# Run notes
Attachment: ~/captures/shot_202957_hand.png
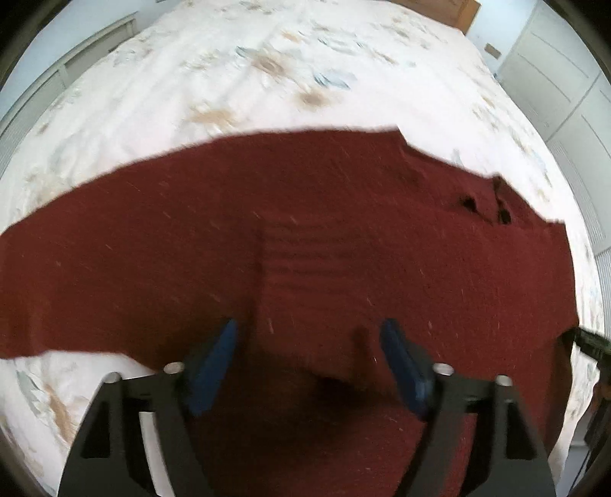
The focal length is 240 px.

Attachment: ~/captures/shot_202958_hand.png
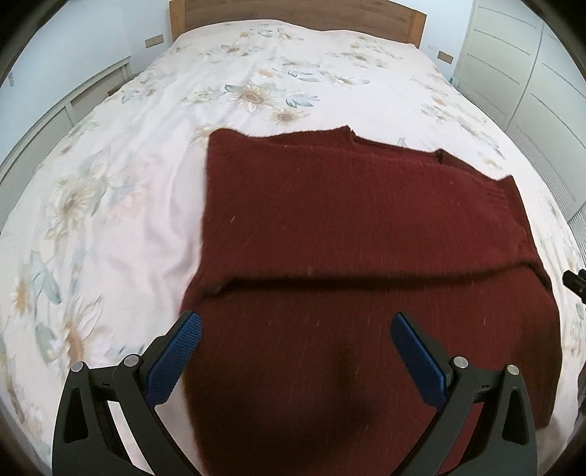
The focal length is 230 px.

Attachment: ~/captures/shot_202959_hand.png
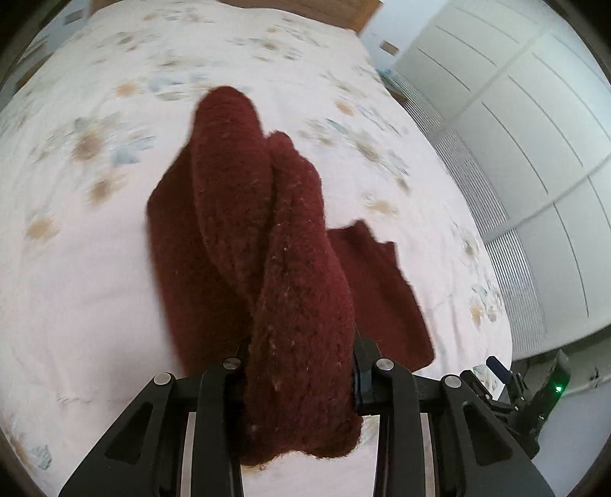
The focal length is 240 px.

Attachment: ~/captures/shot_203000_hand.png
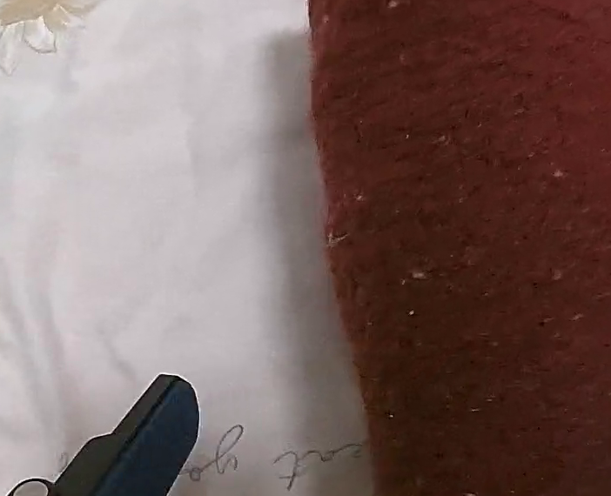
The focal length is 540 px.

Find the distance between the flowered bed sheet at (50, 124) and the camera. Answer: 8.2 in
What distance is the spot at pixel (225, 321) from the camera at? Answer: 7.2 in
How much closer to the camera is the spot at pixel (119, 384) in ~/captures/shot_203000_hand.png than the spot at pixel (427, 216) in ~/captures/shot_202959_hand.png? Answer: 12.6 in
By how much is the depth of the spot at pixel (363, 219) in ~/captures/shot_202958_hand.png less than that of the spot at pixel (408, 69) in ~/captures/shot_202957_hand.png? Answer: 6.0 in
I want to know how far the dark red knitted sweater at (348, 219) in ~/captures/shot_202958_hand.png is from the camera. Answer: 7.8 in
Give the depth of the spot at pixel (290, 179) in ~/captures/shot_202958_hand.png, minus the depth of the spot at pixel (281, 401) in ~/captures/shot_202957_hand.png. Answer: 3.7 in
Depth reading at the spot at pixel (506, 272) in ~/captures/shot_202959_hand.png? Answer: 39.6 in
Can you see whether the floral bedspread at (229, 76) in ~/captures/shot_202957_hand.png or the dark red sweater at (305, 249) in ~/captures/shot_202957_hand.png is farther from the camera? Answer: The floral bedspread
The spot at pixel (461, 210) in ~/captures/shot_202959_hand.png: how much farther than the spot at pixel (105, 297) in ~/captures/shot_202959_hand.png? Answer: 17.5 in
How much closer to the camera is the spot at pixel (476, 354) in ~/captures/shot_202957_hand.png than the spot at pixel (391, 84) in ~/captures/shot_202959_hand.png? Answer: 48.6 in
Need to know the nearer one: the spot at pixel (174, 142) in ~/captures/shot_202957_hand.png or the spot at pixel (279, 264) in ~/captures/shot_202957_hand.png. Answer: The spot at pixel (279, 264) in ~/captures/shot_202957_hand.png
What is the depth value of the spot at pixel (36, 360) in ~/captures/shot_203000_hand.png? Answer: 7.0 in
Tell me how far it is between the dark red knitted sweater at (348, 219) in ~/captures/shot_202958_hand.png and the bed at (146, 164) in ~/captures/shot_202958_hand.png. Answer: 10.8 in
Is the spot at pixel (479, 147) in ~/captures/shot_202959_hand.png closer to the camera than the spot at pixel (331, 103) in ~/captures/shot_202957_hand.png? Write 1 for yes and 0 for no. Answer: 0
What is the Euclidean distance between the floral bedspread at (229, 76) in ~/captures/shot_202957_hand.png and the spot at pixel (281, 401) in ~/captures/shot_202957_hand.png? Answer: 14.7 in
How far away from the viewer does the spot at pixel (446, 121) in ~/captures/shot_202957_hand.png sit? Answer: 11.1 in
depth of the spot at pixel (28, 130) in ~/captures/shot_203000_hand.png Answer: 8.2 in
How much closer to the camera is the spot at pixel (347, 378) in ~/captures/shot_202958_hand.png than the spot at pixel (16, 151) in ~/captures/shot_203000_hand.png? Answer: 2.7 in
